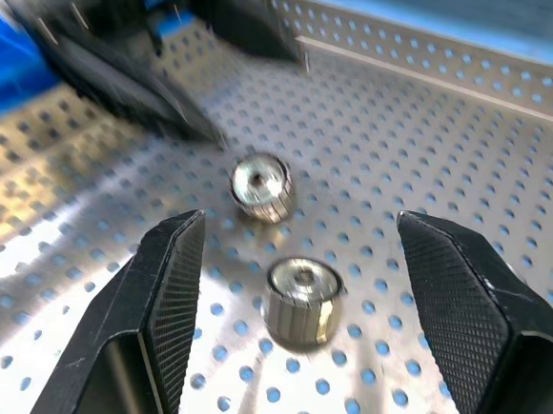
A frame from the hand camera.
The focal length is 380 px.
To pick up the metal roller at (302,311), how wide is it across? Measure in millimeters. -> About 34 mm, judging by the image.
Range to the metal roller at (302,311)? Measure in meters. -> The metal roller at (302,311) sits about 0.166 m away.
